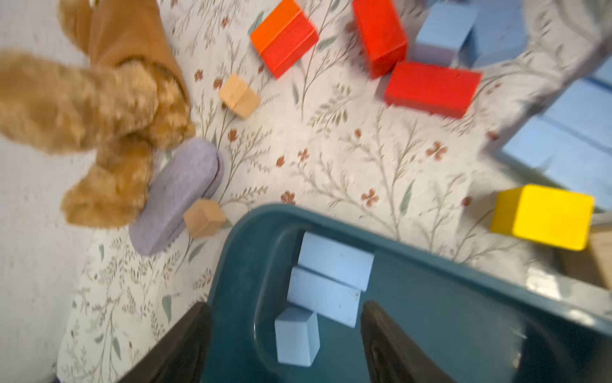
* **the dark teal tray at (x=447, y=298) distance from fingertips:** 13.2 centimeters
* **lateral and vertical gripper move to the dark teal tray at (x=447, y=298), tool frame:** 11.4 centimeters right, then 4.9 centimeters down
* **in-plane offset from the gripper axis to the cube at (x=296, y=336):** 0.4 centimeters right, then 8.2 centimeters down
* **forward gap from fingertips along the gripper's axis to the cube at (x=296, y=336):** 3.8 centimeters
